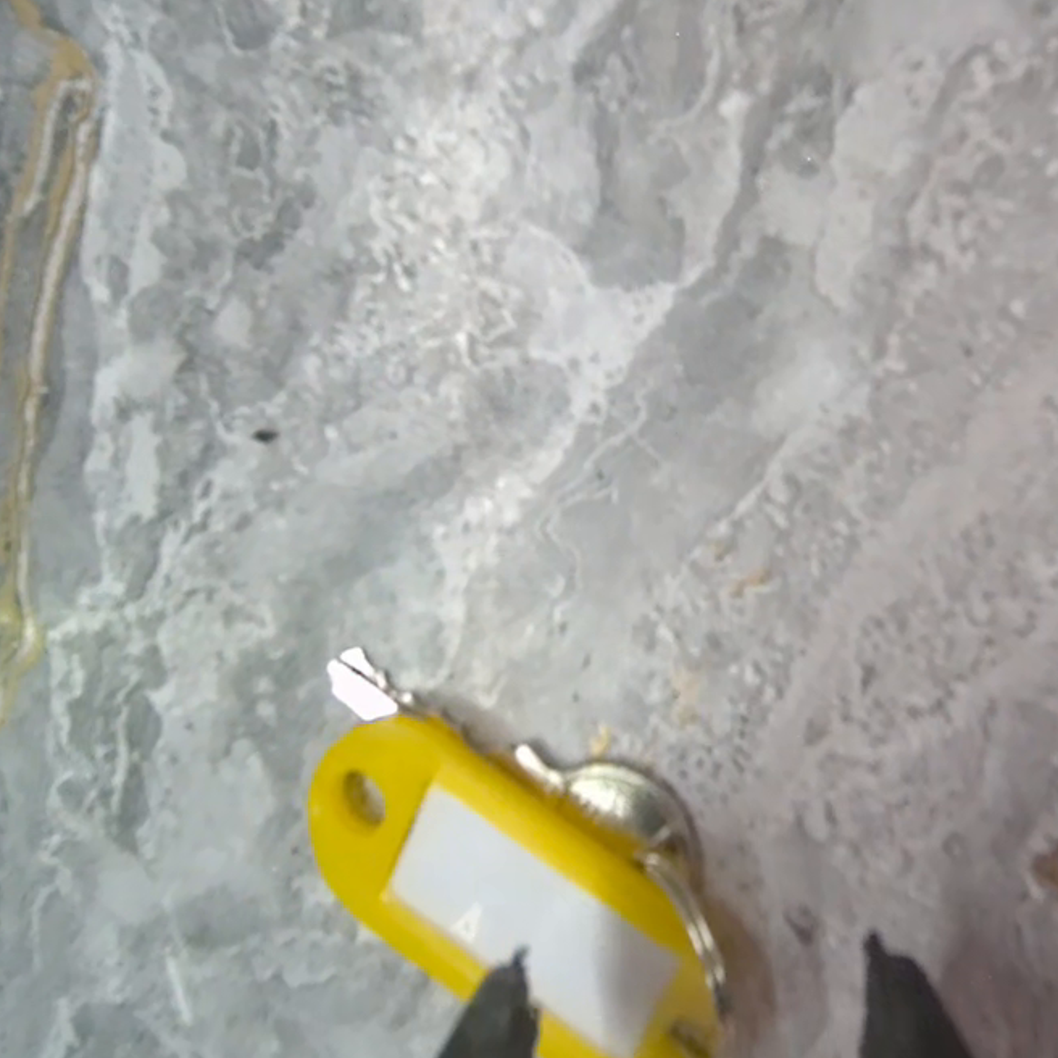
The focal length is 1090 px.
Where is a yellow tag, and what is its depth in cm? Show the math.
Pixel: (476, 874)
Opposite edges: (328, 755), (702, 1041)
Apparent span = sqrt((702 - 328)^2 + (1041 - 755)^2) = 471 px
Physical span: about 4.7 cm
Distance = focal length * physical span / apparent span = 1090 * 4.7 / 471 = 10.9 cm
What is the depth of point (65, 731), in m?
0.126
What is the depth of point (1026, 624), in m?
0.098
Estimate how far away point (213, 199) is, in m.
0.114
